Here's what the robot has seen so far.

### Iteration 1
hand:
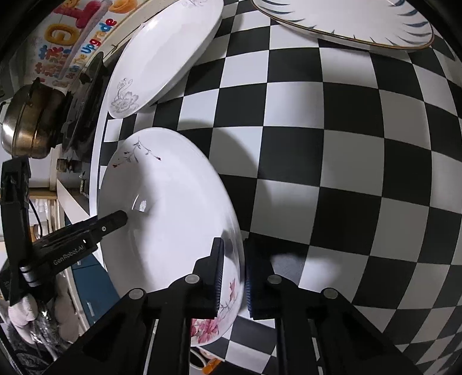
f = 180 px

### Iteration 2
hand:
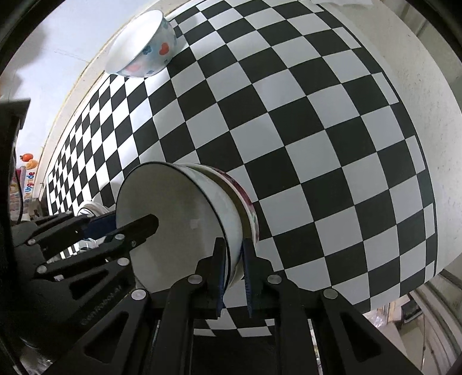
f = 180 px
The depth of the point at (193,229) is 148 millimeters.
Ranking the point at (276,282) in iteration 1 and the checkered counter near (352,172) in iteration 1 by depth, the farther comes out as the checkered counter near (352,172) in iteration 1.
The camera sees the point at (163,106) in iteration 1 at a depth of 174 millimeters.
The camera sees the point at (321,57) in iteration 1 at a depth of 100 millimeters.
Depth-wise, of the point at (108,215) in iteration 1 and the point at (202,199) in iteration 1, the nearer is the point at (202,199) in iteration 1.
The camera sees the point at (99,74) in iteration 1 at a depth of 219 millimeters.
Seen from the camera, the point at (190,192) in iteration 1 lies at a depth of 149 millimeters.
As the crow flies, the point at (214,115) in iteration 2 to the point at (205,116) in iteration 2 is 11 millimeters.
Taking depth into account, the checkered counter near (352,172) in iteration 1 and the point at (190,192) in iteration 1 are 120 millimeters apart.
